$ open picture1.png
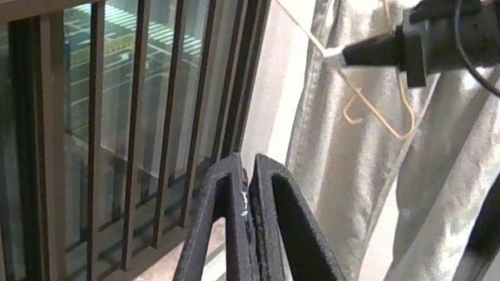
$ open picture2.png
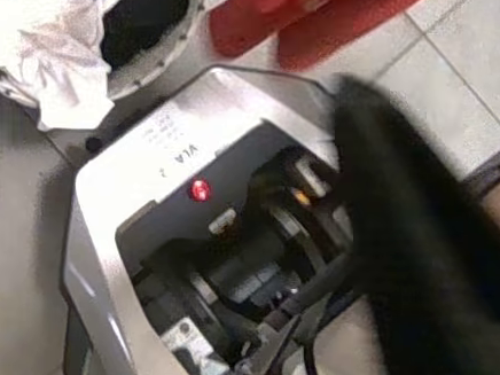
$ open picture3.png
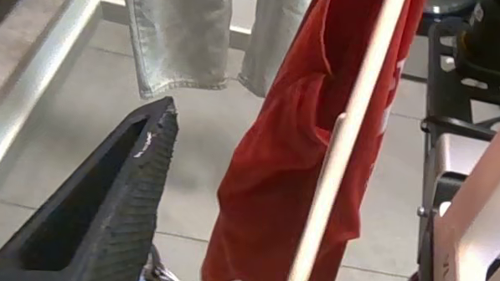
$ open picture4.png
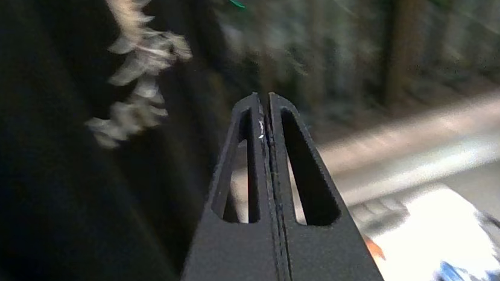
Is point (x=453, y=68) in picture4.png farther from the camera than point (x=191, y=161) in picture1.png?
No

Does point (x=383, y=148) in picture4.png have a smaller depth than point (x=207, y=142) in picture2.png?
No

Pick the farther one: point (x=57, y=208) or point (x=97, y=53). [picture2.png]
Point (x=57, y=208)

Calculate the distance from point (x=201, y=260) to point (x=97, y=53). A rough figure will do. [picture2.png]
1 foot

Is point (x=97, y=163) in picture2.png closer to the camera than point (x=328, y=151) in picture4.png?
Yes

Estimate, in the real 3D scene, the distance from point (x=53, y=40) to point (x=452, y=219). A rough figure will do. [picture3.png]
4 feet

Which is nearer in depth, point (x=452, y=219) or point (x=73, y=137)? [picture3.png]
Point (x=452, y=219)

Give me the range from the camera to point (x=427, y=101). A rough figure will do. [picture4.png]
4 feet

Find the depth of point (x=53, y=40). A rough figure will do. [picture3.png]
5 feet

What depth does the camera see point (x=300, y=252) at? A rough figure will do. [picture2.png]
4 feet

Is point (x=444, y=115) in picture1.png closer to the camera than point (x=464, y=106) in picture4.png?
Yes

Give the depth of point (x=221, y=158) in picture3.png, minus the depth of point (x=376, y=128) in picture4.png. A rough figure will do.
1 foot

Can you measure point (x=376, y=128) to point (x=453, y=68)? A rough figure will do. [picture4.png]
1 foot

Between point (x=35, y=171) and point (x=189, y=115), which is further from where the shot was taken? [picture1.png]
Point (x=189, y=115)

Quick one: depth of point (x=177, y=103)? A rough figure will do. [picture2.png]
3 feet

